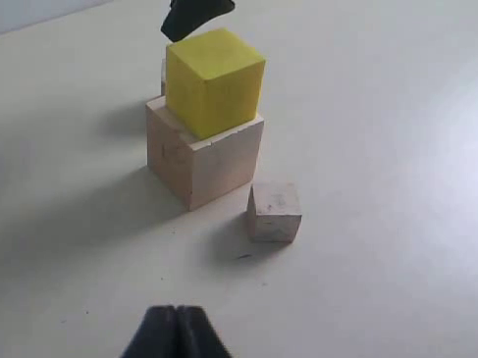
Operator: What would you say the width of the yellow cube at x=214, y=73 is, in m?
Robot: 0.091 metres
